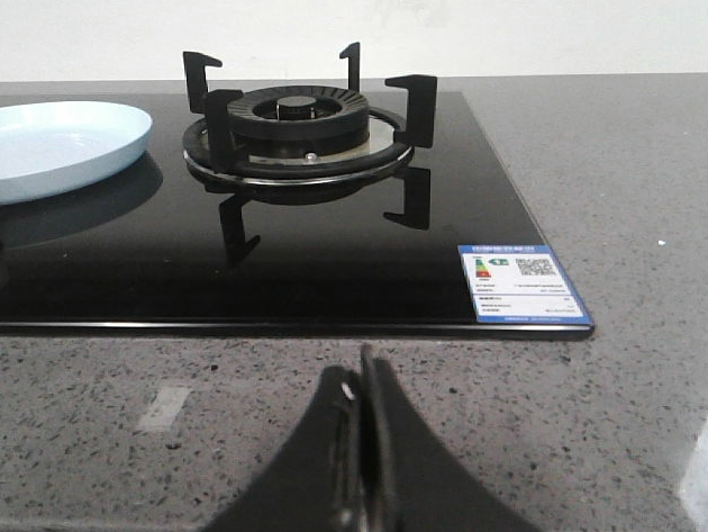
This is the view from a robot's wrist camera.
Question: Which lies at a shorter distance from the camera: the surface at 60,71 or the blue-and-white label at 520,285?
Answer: blue-and-white label at 520,285

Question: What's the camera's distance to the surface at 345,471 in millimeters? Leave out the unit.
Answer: 76

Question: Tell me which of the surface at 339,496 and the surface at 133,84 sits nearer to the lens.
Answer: surface at 339,496

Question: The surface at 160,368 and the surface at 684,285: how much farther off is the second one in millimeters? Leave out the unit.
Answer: 50

